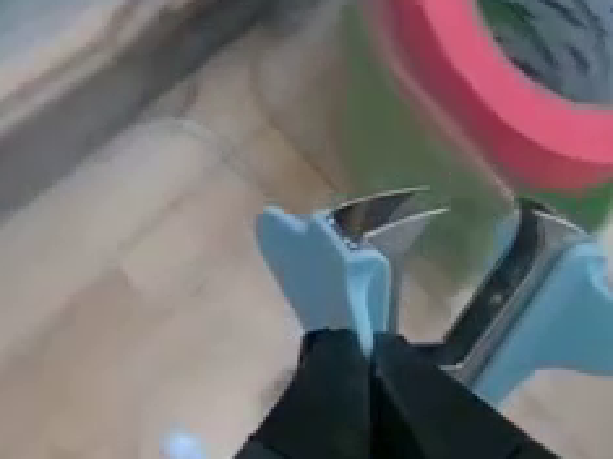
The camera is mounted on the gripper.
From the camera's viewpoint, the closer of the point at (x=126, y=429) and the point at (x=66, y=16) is the point at (x=66, y=16).
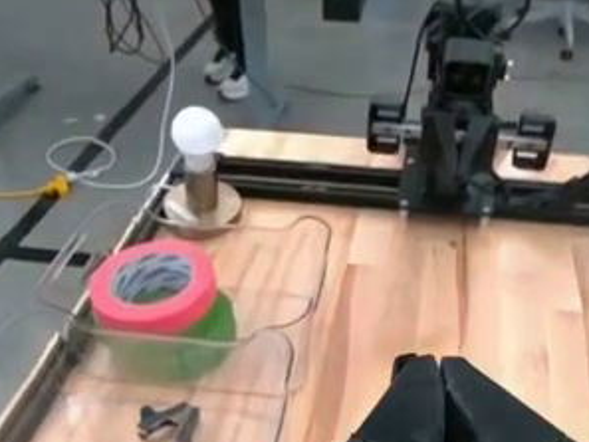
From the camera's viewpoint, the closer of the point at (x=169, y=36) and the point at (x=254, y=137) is the point at (x=254, y=137).
